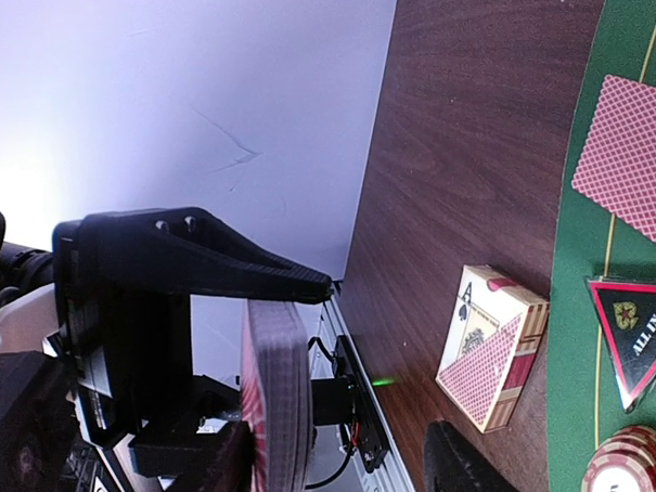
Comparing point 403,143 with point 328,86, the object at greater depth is point 328,86.
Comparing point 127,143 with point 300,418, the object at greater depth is point 127,143.
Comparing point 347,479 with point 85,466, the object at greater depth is point 85,466.
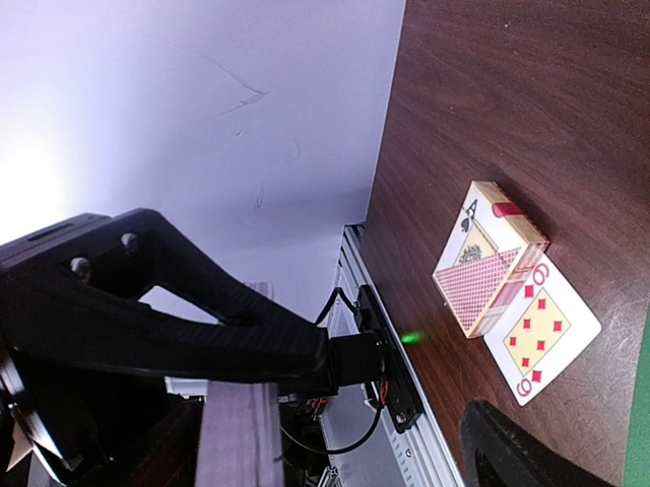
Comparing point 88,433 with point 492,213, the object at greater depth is point 492,213.
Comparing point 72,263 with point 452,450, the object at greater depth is point 452,450.
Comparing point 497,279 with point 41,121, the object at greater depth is point 41,121.
